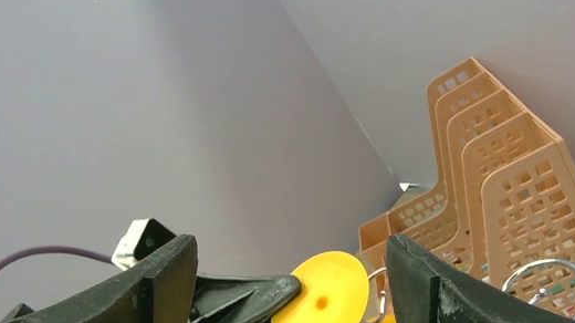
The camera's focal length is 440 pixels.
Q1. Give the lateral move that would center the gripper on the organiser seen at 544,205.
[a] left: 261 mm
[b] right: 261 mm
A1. b

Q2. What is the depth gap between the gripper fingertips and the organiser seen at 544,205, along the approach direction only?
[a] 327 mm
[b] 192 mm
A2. b

